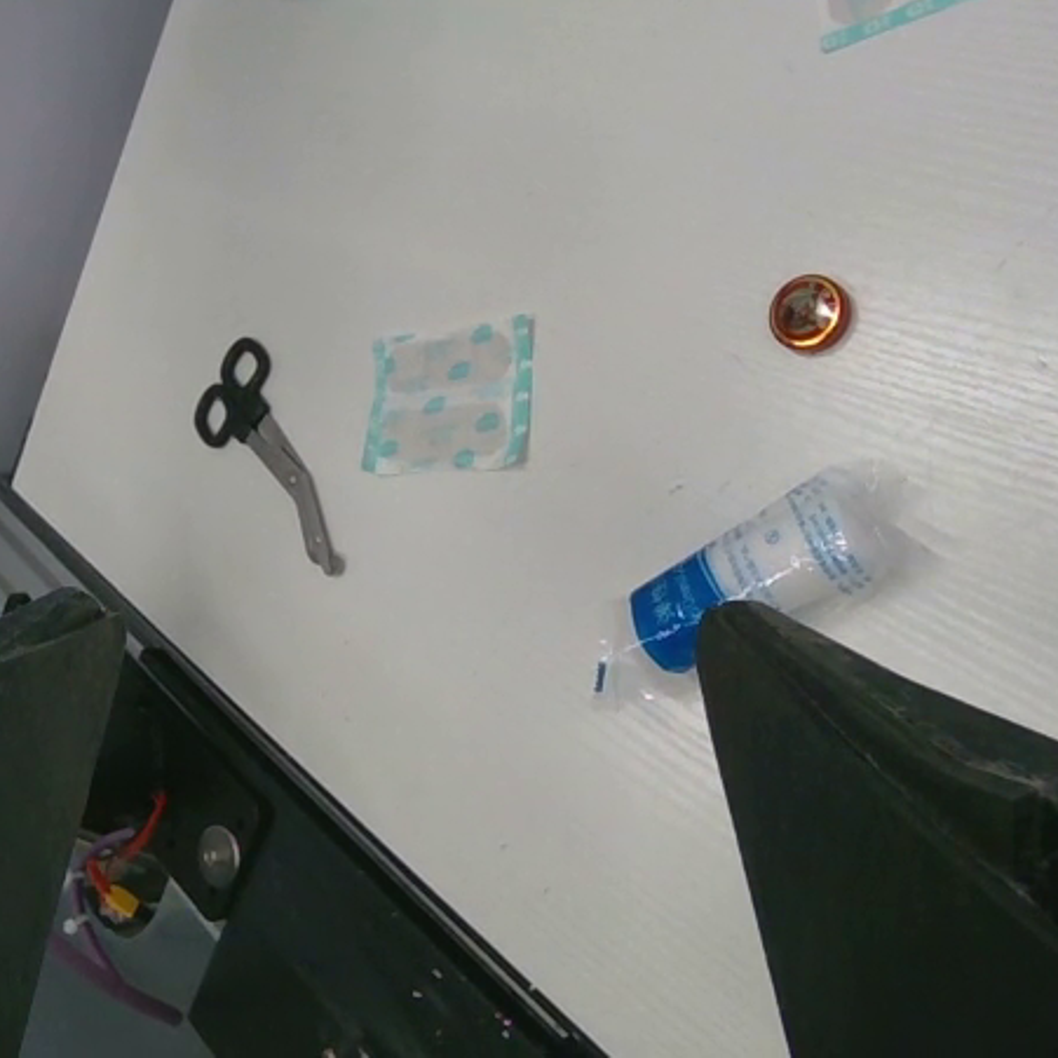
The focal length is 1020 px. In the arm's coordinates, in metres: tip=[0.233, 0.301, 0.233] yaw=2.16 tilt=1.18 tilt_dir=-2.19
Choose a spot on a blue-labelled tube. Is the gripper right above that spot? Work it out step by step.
Blue-labelled tube: pixel (761, 568)
Going straight down, the gripper lands at: (883, 644)
Gap right in the image ≈ -0.027 m
Gap up in the image ≈ 0.024 m
Image right, in the arm's axes = (cos(yaw), sin(yaw)) = (cos(2.16), sin(2.16)) = (-0.556, 0.831)
Image up, in the arm's axes = (-sin(yaw), cos(yaw)) = (-0.831, -0.556)
Move = gap right × image right + gap up × image up = -0.027 × (-0.556, 0.831) + 0.024 × (-0.831, -0.556) = (-0.005, -0.036) m
Target = tip + move = (0.233, 0.301) + (-0.005, -0.036) = (0.228, 0.265) m
Length of the move = √((-0.005)² + (-0.036)²) = 0.036 m
Lined up (within 0.02 m)? 0.036 ≥ 0.02, so no
